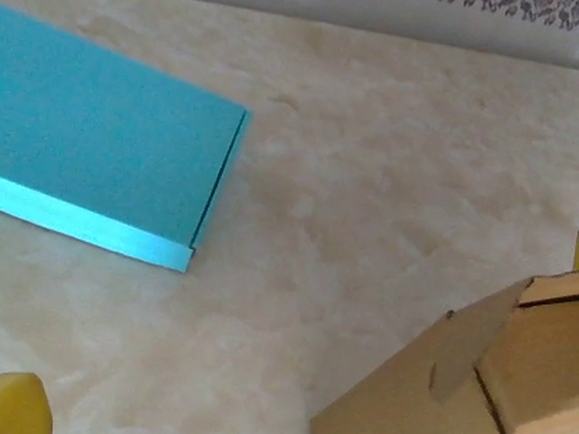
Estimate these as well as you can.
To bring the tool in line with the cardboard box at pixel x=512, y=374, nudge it right.
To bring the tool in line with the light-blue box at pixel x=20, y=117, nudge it left.
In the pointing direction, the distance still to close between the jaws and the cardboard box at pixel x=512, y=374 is 89mm.
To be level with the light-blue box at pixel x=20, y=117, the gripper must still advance 261mm.
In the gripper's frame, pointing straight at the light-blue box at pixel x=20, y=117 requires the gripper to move down.
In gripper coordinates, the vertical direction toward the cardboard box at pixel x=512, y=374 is down.
